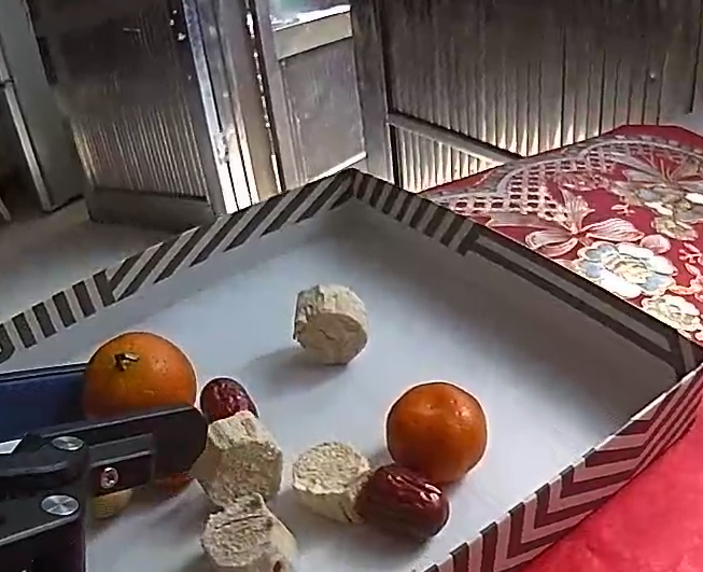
Pixel [146, 26] is how far from the camera? Roughly is fine. Say it as you would aloud.
One hundred eighty-five centimetres.
How far does the camera sit from pixel [190, 393]? Roughly is fine. Say it as you would aloud.
Seventeen centimetres.
Need depth of pixel [532, 506] from the camera. Roughly is fine. Say it as you would aloud.
Seventeen centimetres.
How far does pixel [609, 309] lie from the point of view of this shot? Roughly is fine. Say it as you would aloud.
Twenty-five centimetres.
What distance separates pixel [455, 497] from the camera? Roughly is fine. Say it as you would aloud.
Twenty-one centimetres.
From this vantage point, how far off is pixel [2, 234]? Roughly is fine. Say it as you would aloud.
Two hundred fifty-seven centimetres.
How far does pixel [576, 237] lie from the point of view of this shot? Roughly is fine. Say it as you would aloud.
Thirty-five centimetres.
need distance pixel [146, 26] to pixel [455, 497]
Roughly is fine. Say it as you would aloud.
One hundred ninety-seven centimetres.
